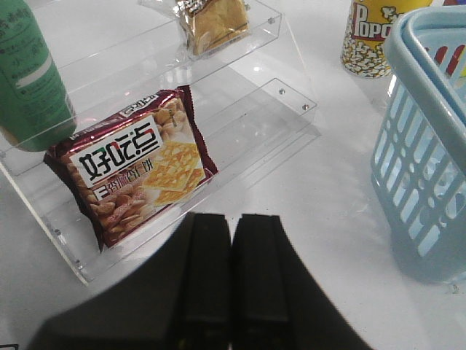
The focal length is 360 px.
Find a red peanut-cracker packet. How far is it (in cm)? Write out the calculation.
Location: (135, 168)
Endpoints: (75, 200), (196, 125)
Apparent size = √((196 − 75)² + (200 − 125)²) = 142 px
Real size ≈ 13.6 cm
Distance = focal length × real size / apparent size = 360 × 13.6 / 142 = 34.5 cm
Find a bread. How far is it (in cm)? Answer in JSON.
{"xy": [215, 25], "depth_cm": 40.1}
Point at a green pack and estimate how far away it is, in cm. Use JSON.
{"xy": [29, 81], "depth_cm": 28.0}
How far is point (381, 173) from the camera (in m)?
0.405
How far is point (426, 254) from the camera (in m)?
0.334
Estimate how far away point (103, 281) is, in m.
0.354
